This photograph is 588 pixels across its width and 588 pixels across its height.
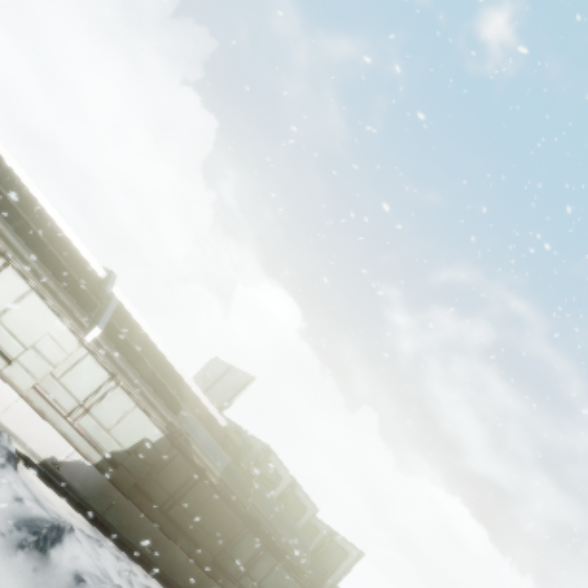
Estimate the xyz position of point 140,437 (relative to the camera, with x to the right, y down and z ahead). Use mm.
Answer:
(-3834, 3658, 14866)

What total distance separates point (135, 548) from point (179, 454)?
2723 mm

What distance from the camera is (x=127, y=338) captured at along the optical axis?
51.1 ft

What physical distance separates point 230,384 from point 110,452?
30.9 ft

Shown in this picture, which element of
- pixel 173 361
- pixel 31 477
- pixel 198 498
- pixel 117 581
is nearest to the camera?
pixel 117 581

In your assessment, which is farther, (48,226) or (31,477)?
(48,226)

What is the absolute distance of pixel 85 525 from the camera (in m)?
13.8

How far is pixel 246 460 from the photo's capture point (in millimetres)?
19359

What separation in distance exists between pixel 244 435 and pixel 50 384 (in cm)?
841

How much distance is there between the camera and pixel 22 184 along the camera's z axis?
15469mm

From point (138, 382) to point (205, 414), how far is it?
397cm

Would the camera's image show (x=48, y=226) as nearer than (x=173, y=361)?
Yes

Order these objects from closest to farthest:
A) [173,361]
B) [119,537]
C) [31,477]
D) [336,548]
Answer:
[31,477] < [119,537] < [173,361] < [336,548]

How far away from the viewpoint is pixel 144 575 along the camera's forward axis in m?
14.8

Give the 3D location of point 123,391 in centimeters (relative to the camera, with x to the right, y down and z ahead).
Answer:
(-411, 243, 1449)

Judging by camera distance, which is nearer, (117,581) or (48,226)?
(117,581)

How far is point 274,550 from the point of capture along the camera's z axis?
18.0 m

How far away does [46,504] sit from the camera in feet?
39.8

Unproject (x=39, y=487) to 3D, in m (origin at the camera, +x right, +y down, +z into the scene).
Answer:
(-5.65, 4.33, 13.00)

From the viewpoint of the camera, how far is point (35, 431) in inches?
531

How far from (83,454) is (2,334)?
11.1 feet

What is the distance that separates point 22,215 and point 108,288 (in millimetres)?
3064

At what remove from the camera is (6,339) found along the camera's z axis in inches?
511
